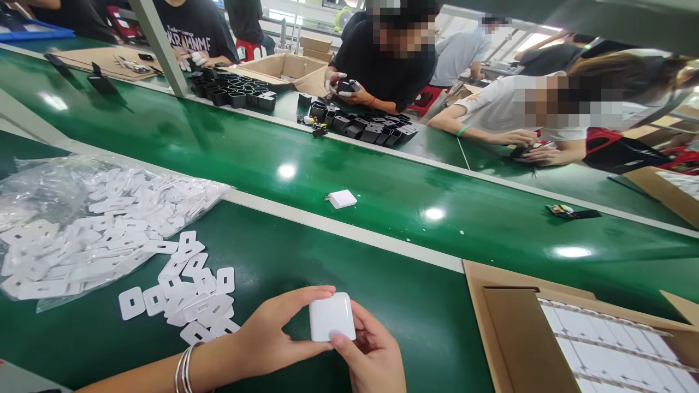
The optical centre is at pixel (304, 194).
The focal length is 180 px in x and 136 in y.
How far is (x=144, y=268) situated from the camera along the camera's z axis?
302 millimetres

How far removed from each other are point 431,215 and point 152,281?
2.038 ft

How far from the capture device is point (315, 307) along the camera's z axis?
0.695ft

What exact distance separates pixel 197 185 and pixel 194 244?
0.521 ft

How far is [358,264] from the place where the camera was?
0.354 m

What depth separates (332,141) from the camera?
677 millimetres

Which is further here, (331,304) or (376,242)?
(376,242)

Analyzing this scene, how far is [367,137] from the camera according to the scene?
2.140 feet

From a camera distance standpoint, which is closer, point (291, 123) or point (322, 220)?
point (322, 220)

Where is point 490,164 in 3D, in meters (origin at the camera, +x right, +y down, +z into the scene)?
(0.834, -0.178, 0.814)

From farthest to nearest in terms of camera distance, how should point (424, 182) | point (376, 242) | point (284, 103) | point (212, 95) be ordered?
point (284, 103)
point (212, 95)
point (424, 182)
point (376, 242)

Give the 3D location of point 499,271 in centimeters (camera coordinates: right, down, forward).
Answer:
(41.2, 21.7, 38.2)

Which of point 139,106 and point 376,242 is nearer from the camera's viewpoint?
point 376,242

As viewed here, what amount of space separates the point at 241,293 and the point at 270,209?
20.3cm

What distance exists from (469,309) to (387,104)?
95.8cm

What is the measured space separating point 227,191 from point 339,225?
0.898 ft

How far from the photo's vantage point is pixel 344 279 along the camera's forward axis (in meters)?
0.336

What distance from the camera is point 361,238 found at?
389 mm

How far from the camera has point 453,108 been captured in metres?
0.825

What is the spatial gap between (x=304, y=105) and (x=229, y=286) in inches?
34.21

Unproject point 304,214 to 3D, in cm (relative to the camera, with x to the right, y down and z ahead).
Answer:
(0.2, 5.9, 40.1)

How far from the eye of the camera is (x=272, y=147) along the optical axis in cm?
67.3

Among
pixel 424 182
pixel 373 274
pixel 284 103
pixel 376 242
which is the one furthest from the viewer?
pixel 284 103
